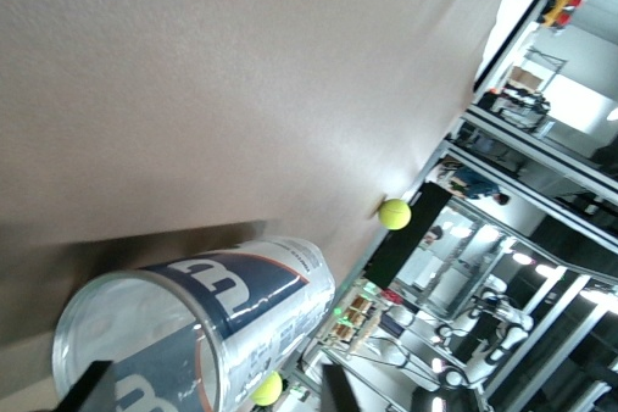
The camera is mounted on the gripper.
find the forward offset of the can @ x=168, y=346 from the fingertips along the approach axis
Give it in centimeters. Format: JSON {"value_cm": 5.2}
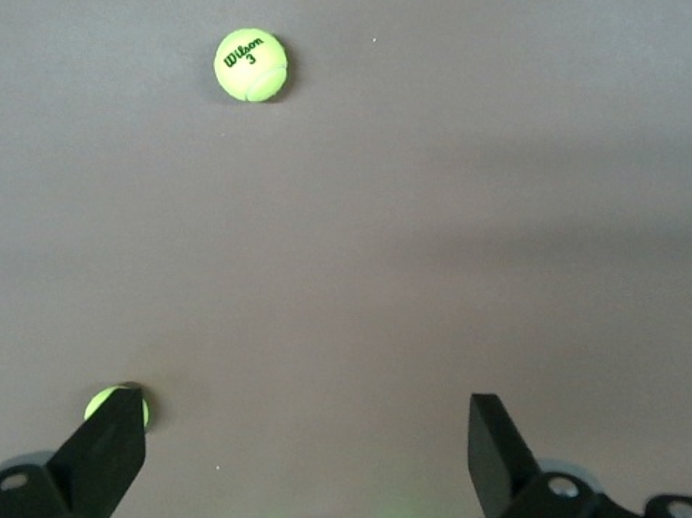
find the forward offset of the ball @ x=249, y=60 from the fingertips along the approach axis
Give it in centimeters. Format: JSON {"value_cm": 35.4}
